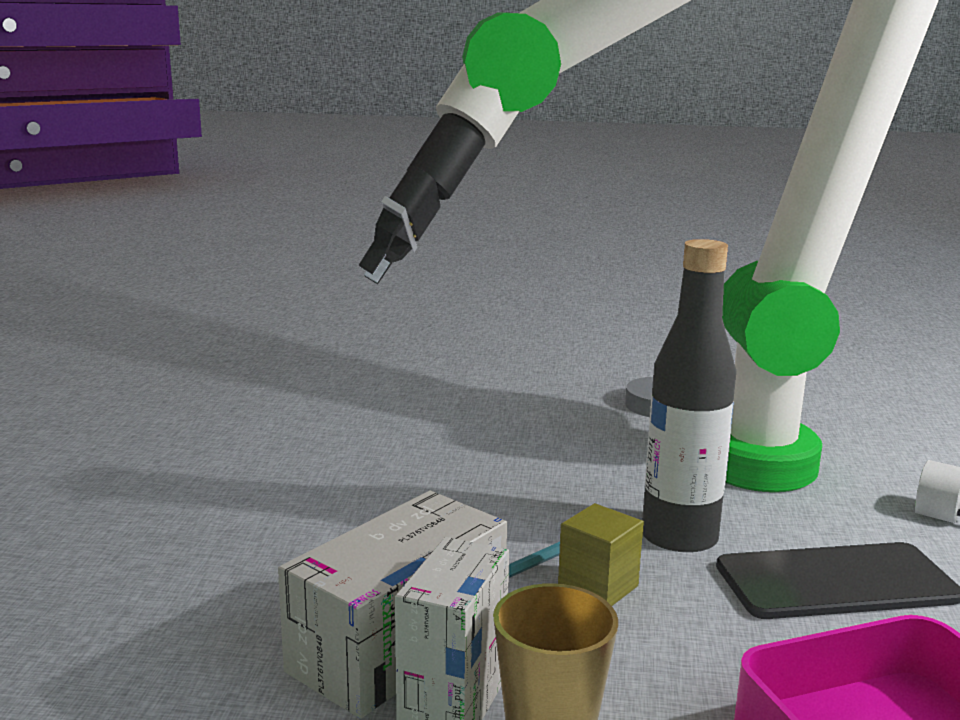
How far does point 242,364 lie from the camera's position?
3.770 ft

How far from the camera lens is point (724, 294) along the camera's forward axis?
2.911 ft

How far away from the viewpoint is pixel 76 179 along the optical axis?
2269 millimetres

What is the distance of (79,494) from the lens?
841mm

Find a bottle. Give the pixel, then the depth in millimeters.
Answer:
(691, 411), 730 millimeters

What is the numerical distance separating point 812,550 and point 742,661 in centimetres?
21.3

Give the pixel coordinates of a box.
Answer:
(360, 594)

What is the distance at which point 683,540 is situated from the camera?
76.4 centimetres

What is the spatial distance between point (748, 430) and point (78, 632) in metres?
0.55

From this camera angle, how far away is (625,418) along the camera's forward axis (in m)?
1.02

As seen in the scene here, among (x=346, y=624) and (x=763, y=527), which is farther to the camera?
(x=763, y=527)

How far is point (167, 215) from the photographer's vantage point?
1.94 meters

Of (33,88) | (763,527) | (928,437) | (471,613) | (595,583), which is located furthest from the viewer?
(33,88)

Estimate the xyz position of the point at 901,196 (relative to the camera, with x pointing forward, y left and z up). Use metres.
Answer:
(2.268, -0.943, 0.366)

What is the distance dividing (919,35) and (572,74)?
2.93 metres

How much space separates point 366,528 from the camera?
64.2 cm

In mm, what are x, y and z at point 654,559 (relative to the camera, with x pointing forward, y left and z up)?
(757, -130, -149)

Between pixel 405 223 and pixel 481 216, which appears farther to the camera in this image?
pixel 481 216

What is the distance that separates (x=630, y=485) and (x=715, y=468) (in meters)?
0.14
